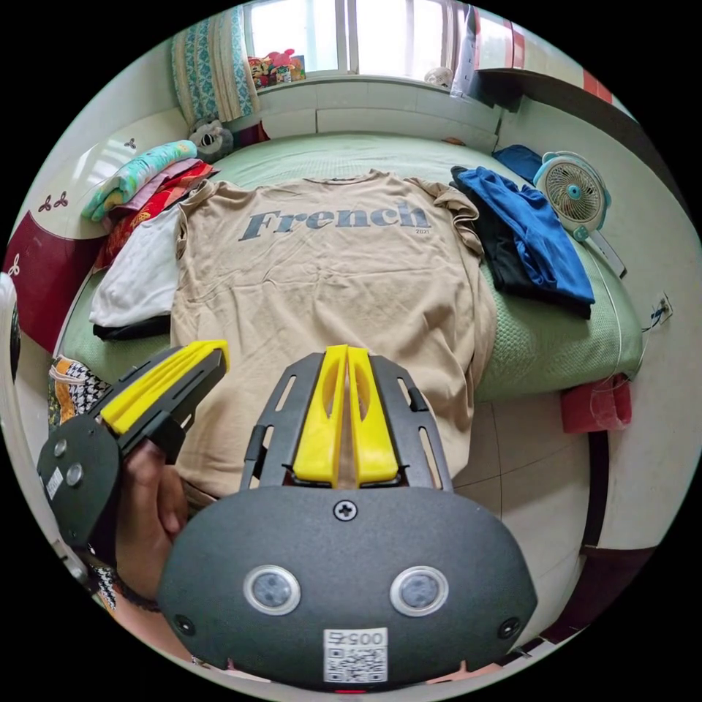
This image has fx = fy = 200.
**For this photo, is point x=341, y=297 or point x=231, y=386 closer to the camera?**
point x=231, y=386

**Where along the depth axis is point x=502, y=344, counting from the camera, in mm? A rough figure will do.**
237

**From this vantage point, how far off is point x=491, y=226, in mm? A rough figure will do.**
261

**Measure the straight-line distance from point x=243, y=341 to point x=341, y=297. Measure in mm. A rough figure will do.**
138

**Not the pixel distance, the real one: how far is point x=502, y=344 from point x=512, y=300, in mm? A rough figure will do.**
75

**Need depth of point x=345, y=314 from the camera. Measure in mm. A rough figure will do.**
248

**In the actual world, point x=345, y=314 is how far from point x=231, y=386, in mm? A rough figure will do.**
164

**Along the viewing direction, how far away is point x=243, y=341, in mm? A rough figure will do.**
241

